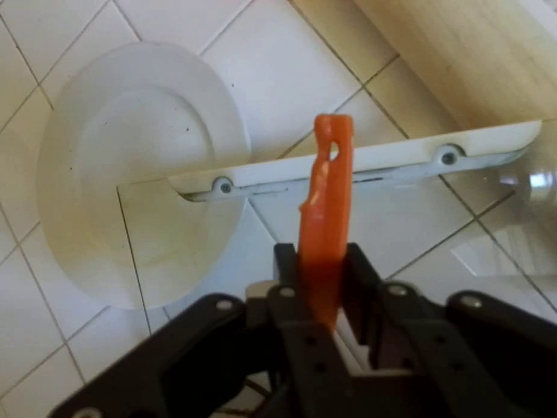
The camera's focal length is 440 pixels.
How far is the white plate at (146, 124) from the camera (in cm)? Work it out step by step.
Real size ≈ 21.1 cm
Edge pixels: (127, 308), (156, 44)
Size in the image = sqrt((156 - 127)^2 + (308 - 44)^2) = 266 px
Depth = focal length * real size / size in the image = 440 * 21.1 / 266 = 34.9 cm
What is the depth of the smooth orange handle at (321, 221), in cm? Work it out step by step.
Real size ≈ 1.7 cm
Edge pixels: (300, 219), (348, 224)
Size in the image = sqrt((348 - 300)^2 + (224 - 219)^2) = 48 px
Depth = focal length * real size / size in the image = 440 * 1.7 / 48 = 15.6 cm
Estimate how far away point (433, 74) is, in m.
0.24
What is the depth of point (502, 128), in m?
0.20
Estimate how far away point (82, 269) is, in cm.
37.7
